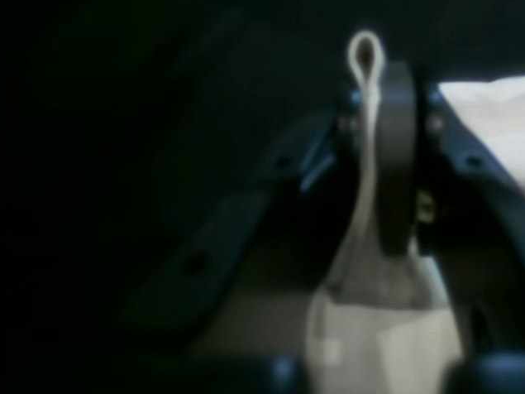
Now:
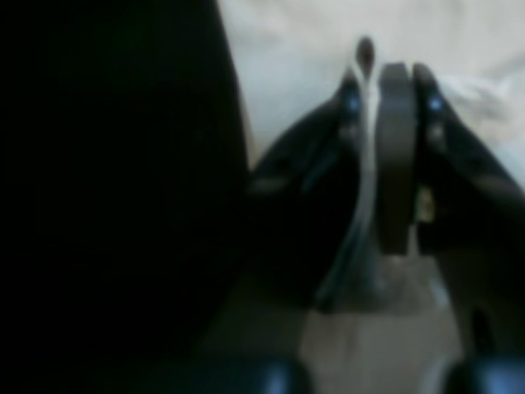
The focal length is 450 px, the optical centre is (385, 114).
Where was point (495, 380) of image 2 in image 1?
on the gripper
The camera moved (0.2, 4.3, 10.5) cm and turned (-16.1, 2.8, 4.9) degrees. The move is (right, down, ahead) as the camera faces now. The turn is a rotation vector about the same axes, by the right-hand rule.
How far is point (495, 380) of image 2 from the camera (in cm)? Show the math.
Same point in image 1: it moves with the camera, so can't triangulate
Depth ≈ 4.5 cm
